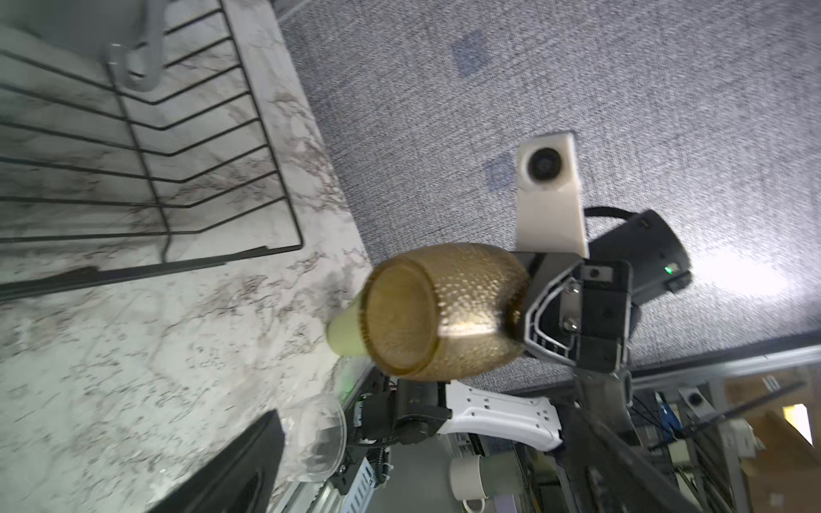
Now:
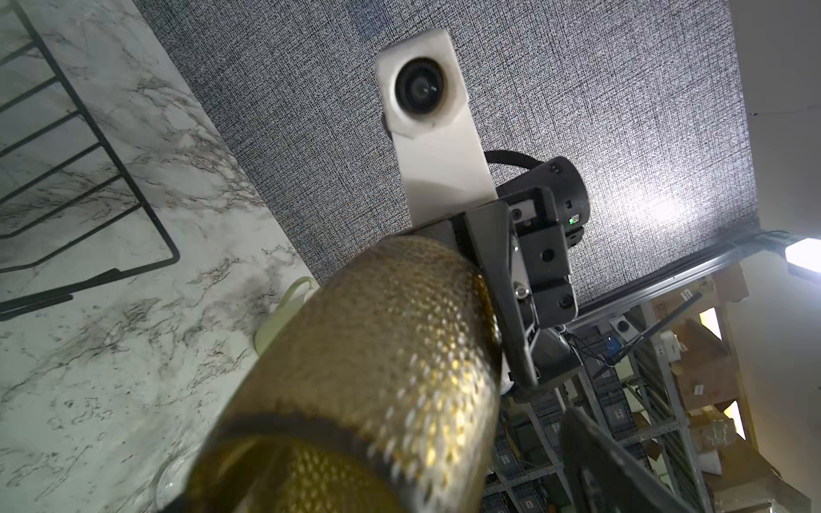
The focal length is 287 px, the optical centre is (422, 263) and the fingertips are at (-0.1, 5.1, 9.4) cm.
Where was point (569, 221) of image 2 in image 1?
[664, 269]
